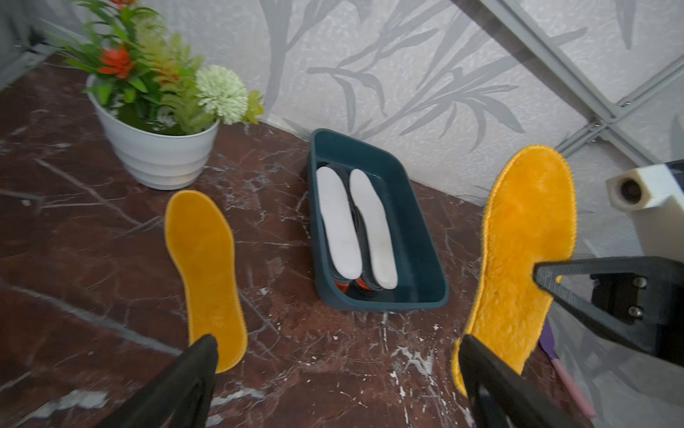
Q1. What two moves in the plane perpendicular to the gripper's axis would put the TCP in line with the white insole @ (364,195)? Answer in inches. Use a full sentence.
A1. To center the white insole @ (364,195) on the tool axis, the gripper moves 1.9 in right and 3.9 in down.

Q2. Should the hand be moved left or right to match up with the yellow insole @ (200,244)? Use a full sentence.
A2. To grasp the yellow insole @ (200,244), the jaws have to slide left.

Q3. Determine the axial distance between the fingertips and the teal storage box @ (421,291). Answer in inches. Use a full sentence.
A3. To be level with the teal storage box @ (421,291), the gripper must still advance 11.1 in.

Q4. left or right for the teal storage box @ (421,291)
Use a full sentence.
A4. For alignment with the teal storage box @ (421,291), the direction of travel is right.

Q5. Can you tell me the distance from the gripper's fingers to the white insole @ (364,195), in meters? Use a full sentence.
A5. From the end effector fingertips to the white insole @ (364,195) it is 0.393 m.

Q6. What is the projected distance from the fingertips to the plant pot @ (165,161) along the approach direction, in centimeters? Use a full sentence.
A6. Ignoring sideways offset, the plant pot @ (165,161) is ahead of the fingertips along the gripper's axis by 22.6 cm.

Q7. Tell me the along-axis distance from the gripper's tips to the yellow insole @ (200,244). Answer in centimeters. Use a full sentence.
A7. The approach depth from the fingertips to the yellow insole @ (200,244) is about 21.1 cm.

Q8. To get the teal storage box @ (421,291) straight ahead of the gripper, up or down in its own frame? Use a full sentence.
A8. In the gripper frame, pointing straight at the teal storage box @ (421,291) requires the gripper to move down.

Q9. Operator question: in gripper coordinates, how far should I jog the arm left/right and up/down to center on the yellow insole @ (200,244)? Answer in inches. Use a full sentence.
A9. In the tool frame, pointing the fingers straight at the yellow insole @ (200,244) calls for a shift of 7.5 in left and 3.8 in down.

